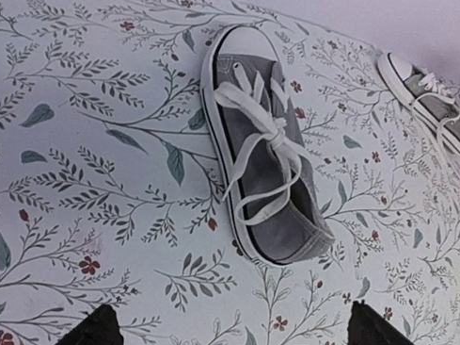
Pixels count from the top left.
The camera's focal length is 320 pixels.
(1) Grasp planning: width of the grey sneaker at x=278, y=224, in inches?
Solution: 3.0 inches
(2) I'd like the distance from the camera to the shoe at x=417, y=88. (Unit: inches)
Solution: 18.6 inches
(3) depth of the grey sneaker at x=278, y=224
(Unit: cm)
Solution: 24.5 centimeters
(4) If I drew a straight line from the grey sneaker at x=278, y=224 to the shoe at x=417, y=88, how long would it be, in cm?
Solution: 39.8 centimeters
